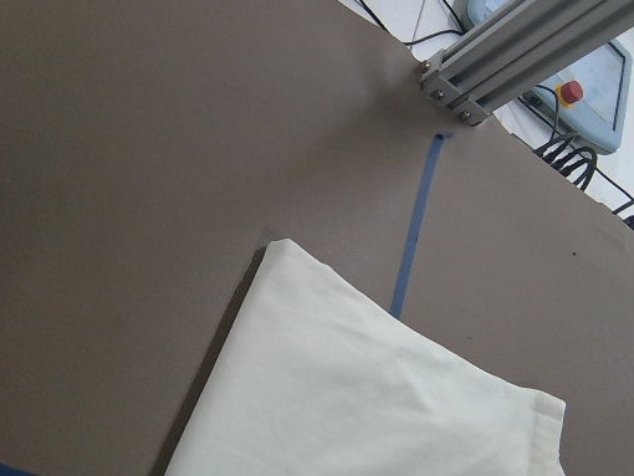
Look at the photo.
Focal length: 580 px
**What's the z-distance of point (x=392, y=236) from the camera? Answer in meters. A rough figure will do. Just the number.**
0.44

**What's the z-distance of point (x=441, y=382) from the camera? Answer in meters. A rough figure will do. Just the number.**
0.42

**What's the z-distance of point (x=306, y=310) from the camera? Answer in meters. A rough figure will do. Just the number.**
0.38

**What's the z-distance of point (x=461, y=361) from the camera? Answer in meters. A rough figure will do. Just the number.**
0.44

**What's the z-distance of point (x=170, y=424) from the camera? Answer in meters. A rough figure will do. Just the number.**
0.31

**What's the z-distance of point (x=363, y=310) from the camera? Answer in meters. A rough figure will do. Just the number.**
0.40

